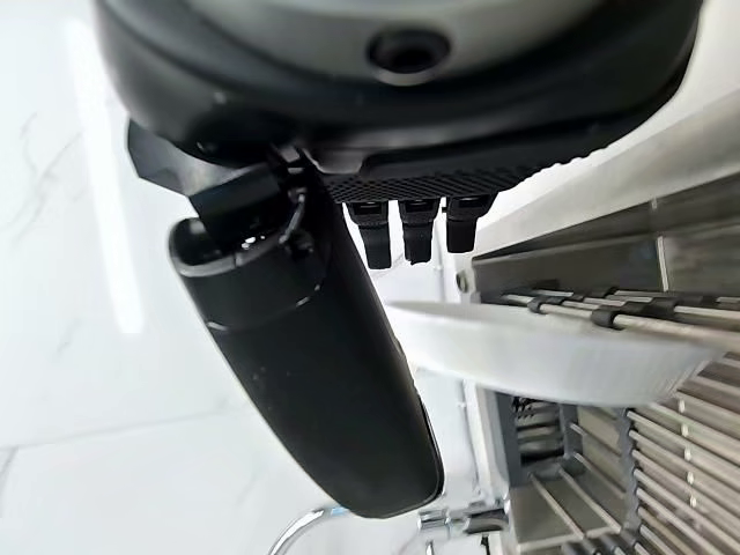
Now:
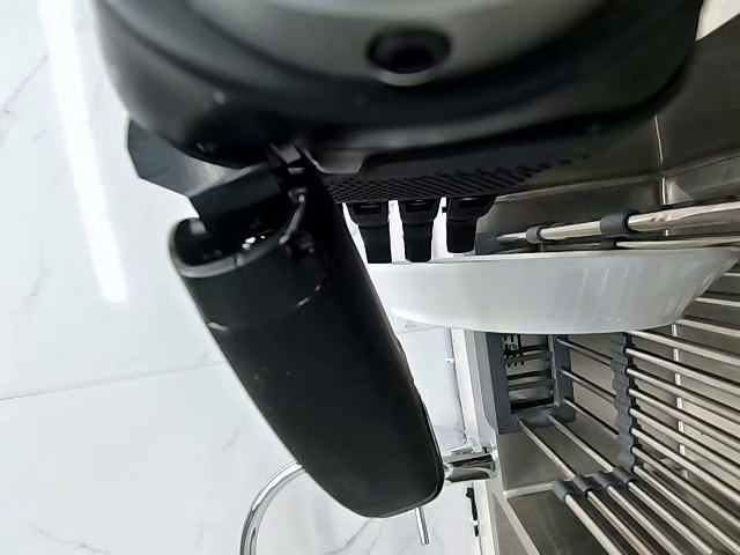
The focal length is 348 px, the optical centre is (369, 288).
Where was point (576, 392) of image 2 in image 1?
[585, 446]
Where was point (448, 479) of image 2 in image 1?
[465, 530]
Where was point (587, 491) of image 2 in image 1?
[596, 553]
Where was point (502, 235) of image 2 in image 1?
[507, 294]
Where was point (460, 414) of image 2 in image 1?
[473, 461]
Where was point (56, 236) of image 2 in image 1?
[89, 288]
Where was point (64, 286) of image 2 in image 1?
[94, 335]
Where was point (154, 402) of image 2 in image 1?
[173, 447]
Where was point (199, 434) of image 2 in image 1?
[215, 478]
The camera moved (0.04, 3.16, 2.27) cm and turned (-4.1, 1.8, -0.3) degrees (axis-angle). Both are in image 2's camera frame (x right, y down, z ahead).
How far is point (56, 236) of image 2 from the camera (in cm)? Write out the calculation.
In image 1: (89, 288)
Lens distortion: small
With the camera's turn undone = (89, 288) rotated by (4.1, -1.8, 0.3) degrees = (70, 261)
Parallax in y = 261 - 236 = 25 px
Pixels from centre = 261 - 288 = -27 px
Depth = (focal length · move down - pixels from centre · move ahead) / parallax = (348 · 3.16 - (-27) · 2.27) / 25 = (1099.68 - (-61.29)) / 25 = 1160.97 / 25 = 46.4 cm
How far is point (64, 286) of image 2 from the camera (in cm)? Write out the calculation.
In image 1: (94, 335)
Lens distortion: small
With the camera's turn undone = (94, 335) rotated by (4.1, -1.8, 0.3) degrees = (78, 309)
Parallax in y = 309 - 286 = 23 px
Pixels from centre = 309 - 288 = 21 px
Depth = (focal length · move down - pixels from centre · move ahead) / parallax = (348 · 3.16 - 21 · 2.27) / 23 = (1099.68 - 47.67) / 23 = 1052.01 / 23 = 45.7 cm
